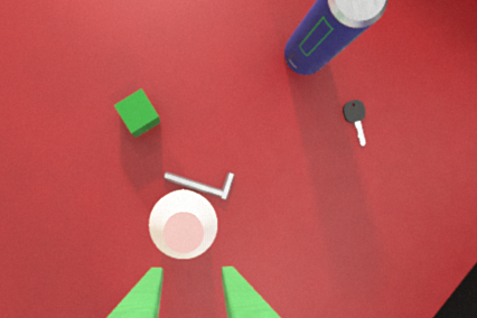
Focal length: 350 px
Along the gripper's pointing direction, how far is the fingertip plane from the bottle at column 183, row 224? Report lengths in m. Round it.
0.11 m
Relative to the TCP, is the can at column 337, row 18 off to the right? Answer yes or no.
Yes
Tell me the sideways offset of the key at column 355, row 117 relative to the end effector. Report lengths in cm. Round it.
Right 20 cm
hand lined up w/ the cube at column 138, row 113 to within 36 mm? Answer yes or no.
No
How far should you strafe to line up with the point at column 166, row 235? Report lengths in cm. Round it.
Left 2 cm
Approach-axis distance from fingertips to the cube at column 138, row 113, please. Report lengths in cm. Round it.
28 cm
